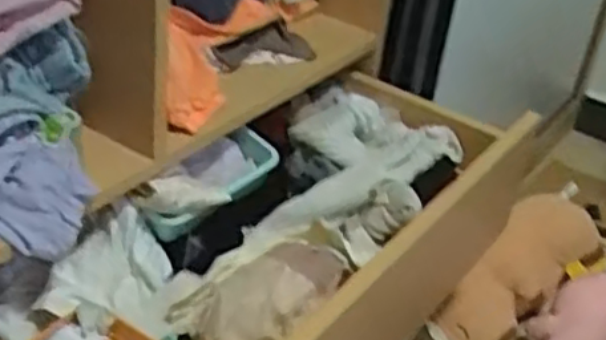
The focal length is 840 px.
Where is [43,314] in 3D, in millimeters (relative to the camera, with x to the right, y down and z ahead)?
(-236, 131, 764)

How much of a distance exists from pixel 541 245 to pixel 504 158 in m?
0.48

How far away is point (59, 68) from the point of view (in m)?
0.78

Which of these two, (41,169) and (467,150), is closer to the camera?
(41,169)

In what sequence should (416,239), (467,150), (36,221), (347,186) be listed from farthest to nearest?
(467,150) > (347,186) > (416,239) > (36,221)

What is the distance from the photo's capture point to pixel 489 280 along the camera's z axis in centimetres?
134.2

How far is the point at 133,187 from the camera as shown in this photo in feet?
2.68

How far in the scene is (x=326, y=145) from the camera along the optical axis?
0.96m

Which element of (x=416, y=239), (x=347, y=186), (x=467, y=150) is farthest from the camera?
(x=467, y=150)

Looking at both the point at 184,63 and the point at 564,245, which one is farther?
the point at 564,245

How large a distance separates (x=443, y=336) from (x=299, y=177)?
1.519 feet

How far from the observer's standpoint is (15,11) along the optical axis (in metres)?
0.73

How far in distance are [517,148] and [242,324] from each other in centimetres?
44.5

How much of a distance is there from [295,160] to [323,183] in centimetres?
6.5

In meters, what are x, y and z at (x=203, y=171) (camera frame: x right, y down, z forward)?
(-0.114, 0.002, 0.969)

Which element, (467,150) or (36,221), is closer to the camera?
(36,221)

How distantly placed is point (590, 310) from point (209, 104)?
778 millimetres

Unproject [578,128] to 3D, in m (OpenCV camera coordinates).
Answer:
(0.711, -0.108, 2.138)

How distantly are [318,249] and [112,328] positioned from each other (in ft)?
0.66

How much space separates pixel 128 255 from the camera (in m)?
0.87

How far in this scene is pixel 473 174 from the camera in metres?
0.92

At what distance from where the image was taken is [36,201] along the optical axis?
72.3 cm

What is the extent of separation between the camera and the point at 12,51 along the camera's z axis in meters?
0.78
